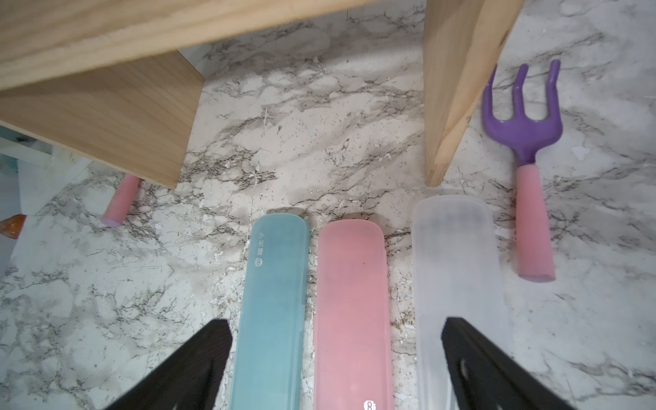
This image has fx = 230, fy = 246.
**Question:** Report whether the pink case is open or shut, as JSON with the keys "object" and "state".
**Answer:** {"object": "pink case", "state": "shut"}

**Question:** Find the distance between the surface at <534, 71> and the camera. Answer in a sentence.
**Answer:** I'd say 26cm.

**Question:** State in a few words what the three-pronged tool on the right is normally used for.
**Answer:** Loosening soil when gardening

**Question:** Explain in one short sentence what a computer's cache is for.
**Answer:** A cache keeps frequently used data close at hand so it can be accessed faster.

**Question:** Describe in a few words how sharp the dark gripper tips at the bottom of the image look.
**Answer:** Blurry and out of focus

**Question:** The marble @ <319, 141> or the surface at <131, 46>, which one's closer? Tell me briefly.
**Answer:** The surface at <131, 46>, it seems.

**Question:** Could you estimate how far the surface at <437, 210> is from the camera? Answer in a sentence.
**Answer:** The surface at <437, 210> sits about 24cm away.

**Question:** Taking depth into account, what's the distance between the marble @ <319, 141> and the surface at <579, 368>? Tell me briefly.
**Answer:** About 33cm apart.

